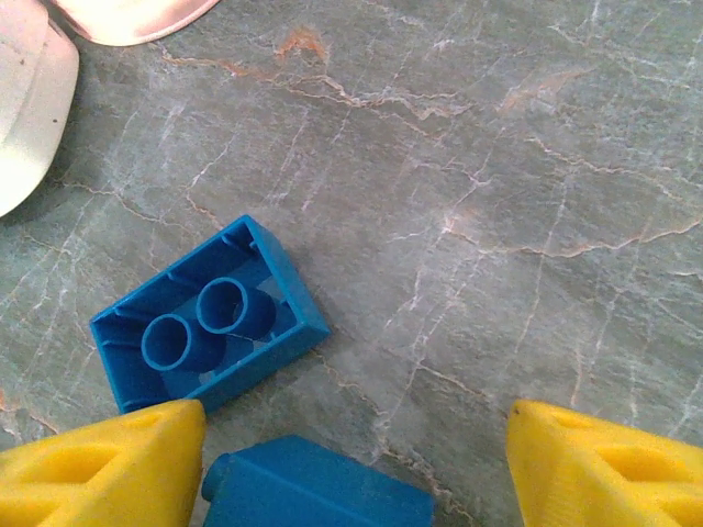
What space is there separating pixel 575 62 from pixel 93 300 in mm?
160

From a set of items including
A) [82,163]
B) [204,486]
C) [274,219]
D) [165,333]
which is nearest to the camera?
[204,486]

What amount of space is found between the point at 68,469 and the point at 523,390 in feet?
0.30

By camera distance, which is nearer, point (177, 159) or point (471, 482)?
point (471, 482)

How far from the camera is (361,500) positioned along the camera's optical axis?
0.08 meters

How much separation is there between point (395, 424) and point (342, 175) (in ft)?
0.23

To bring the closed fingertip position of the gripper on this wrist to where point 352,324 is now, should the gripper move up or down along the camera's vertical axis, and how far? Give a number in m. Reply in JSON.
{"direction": "up", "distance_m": 0.018}

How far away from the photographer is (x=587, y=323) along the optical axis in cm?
10.1

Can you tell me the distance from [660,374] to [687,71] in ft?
0.26

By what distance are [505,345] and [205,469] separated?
0.274 ft

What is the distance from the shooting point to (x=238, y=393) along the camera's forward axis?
110 millimetres

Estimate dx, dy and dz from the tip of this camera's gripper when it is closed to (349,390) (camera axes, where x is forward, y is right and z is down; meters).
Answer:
(0.016, -0.002, -0.002)

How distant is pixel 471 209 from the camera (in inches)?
4.50

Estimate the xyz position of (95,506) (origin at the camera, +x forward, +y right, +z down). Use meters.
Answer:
(0.056, -0.034, 0.032)

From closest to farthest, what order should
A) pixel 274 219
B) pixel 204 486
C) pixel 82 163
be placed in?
pixel 204 486, pixel 274 219, pixel 82 163

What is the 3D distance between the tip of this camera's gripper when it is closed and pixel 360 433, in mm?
15

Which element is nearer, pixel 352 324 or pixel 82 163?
pixel 352 324

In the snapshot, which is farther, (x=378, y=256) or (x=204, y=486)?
(x=378, y=256)

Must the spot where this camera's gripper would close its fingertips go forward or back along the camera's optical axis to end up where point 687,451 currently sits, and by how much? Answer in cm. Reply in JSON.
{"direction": "back", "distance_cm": 2.5}

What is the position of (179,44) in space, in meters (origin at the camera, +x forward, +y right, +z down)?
(0.155, -0.064, -0.078)

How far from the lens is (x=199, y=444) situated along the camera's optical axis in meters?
0.09

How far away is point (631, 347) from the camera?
9.8cm

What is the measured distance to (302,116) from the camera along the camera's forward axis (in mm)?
134

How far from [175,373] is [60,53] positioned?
4.81 inches

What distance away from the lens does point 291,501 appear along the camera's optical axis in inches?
2.96

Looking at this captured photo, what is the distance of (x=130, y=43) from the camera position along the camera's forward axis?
0.521ft

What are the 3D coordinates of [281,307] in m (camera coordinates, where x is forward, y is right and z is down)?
(0.112, -0.019, 0.013)
